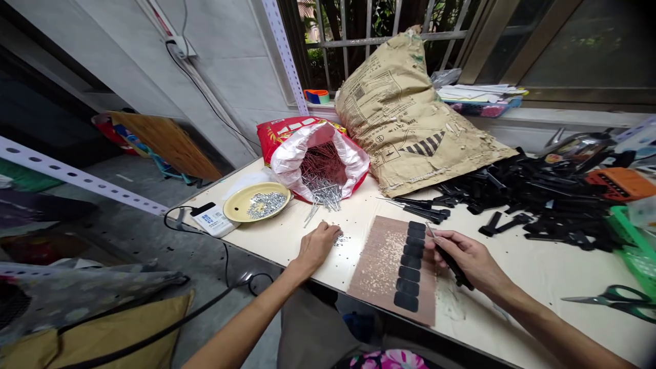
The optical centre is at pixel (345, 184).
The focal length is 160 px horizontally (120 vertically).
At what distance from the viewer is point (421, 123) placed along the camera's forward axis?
471 millimetres

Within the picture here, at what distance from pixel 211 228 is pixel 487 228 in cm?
68.0

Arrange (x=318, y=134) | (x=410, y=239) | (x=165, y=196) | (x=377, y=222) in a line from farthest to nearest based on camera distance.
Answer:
(x=165, y=196) → (x=318, y=134) → (x=377, y=222) → (x=410, y=239)

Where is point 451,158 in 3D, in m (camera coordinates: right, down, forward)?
(0.297, -0.095, 0.455)

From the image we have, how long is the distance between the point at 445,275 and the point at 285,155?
488 mm

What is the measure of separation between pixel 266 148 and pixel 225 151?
0.904 m

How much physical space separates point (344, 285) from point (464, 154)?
0.521 m

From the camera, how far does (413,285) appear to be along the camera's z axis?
0.986 ft

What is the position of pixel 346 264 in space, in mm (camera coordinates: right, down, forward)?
(3, 234, 352)

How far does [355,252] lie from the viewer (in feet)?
1.223

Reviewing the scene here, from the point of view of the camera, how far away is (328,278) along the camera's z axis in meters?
0.334

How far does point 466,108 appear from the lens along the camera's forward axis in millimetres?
583

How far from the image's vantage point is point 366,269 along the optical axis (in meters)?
0.327

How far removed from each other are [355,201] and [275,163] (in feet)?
0.862

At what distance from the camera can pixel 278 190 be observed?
49.8 centimetres

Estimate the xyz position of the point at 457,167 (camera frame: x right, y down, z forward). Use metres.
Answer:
(0.314, -0.062, 0.457)

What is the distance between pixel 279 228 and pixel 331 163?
36.4 centimetres

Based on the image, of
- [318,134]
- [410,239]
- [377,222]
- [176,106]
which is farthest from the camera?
[176,106]

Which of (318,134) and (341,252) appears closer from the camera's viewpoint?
(341,252)

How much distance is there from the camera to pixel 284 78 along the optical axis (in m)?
0.759

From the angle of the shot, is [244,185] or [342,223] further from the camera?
[244,185]

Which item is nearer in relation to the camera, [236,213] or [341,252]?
[341,252]

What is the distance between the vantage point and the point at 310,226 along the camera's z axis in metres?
0.431
